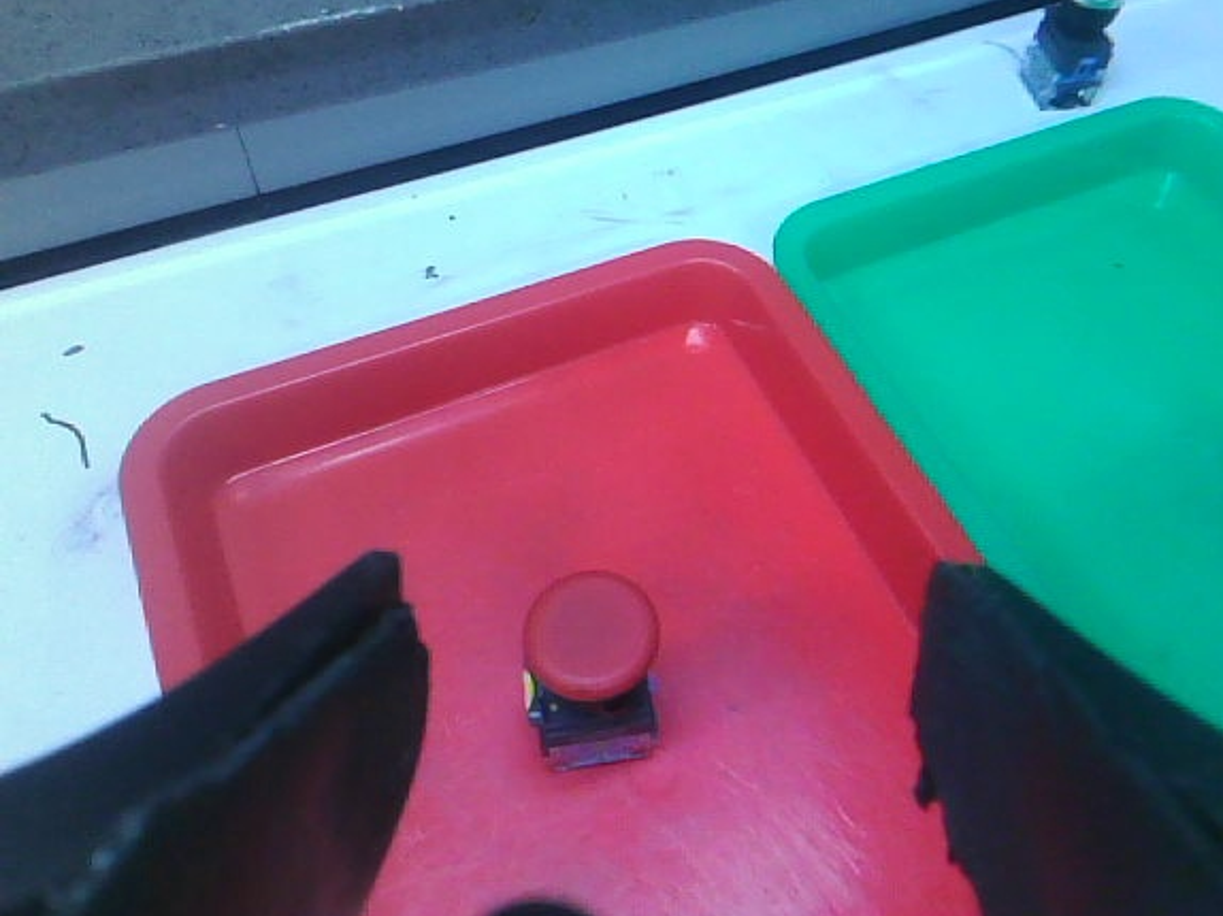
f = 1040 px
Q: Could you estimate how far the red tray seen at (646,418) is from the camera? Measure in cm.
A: About 42.7 cm
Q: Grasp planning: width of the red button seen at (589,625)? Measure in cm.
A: About 3.6 cm
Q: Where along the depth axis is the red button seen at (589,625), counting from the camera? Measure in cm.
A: About 28.9 cm
